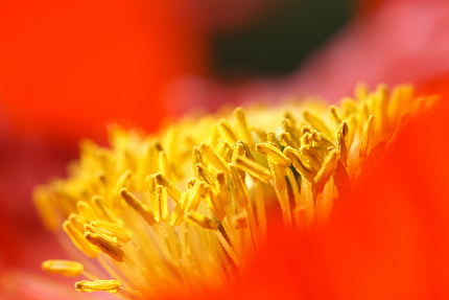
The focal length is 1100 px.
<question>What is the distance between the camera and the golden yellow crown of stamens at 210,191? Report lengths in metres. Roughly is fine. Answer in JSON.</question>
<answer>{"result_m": 0.06}</answer>
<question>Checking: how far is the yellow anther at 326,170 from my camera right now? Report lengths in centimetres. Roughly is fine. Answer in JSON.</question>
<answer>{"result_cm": 6}</answer>
